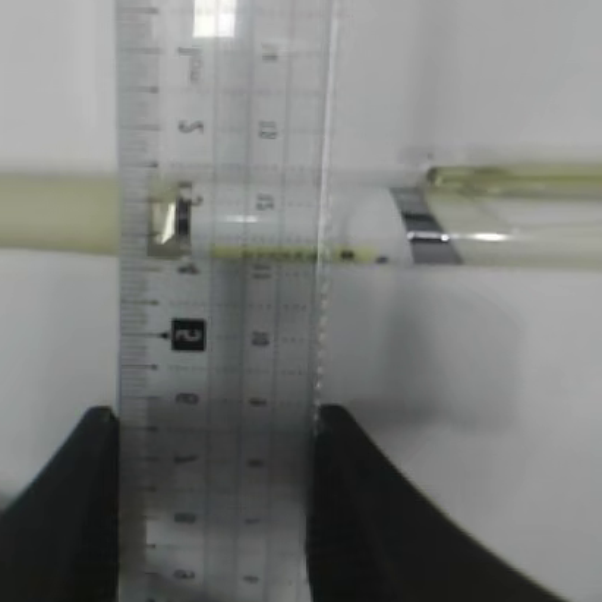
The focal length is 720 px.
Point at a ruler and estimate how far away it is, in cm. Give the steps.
Position in the image: (223, 32)
Edges: (120, 304), (321, 304)
Span in pixels = 321 − 120 = 201 px
Real span ≈ 2.9 cm
Distance from the camera = focal length × real span / span in pixels = 720 × 2.9 / 201 = 10.4 cm
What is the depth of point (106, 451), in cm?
10.0
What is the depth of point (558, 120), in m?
0.11
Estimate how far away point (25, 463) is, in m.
0.13
